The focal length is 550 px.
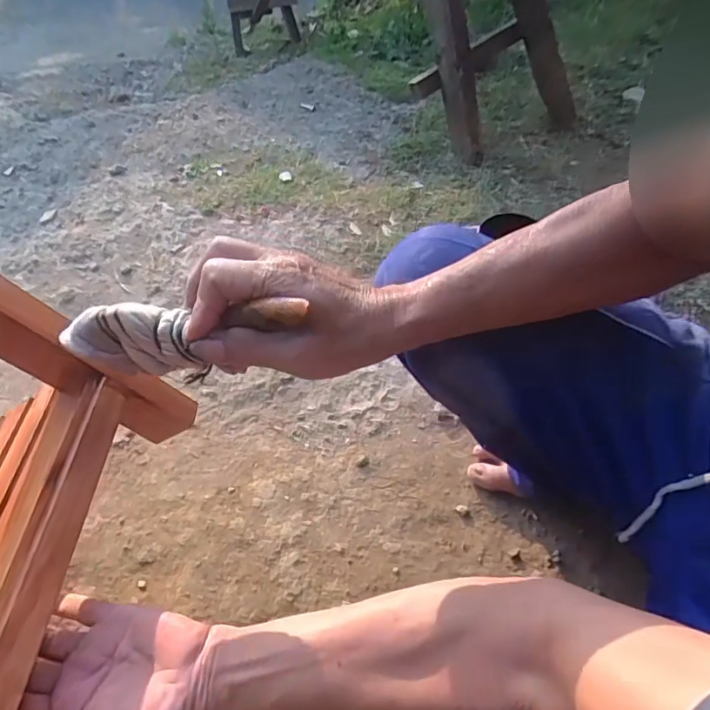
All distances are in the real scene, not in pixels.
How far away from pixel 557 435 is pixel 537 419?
2.5 cm

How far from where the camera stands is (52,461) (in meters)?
0.406

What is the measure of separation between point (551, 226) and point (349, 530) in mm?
437

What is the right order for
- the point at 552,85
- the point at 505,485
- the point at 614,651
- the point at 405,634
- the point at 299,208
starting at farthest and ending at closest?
1. the point at 552,85
2. the point at 299,208
3. the point at 505,485
4. the point at 405,634
5. the point at 614,651

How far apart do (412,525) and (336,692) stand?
0.321 meters

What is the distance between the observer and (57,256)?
3.419 ft

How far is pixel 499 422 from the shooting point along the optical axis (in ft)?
1.632

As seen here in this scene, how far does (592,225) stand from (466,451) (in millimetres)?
423

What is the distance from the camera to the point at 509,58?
1.436m

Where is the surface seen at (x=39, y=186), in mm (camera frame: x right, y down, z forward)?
(-751, -401, 1302)

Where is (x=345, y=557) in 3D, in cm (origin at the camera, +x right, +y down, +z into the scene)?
(-1.1, 23.6, 63.8)

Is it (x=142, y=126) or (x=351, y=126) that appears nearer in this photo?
(x=351, y=126)

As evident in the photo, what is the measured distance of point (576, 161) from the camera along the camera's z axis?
1.176m

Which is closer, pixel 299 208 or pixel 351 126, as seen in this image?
pixel 299 208

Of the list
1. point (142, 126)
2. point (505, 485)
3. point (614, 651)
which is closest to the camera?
point (614, 651)

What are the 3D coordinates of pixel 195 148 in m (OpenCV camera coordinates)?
(-0.394, -0.510, 1.348)

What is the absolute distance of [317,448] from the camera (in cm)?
74.0

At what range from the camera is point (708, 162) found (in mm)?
337

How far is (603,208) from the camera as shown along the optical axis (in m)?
0.359

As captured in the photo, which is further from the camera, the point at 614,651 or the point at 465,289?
the point at 465,289

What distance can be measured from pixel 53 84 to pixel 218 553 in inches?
89.81

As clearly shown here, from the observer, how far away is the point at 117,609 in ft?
1.335

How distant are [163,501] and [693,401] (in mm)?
605
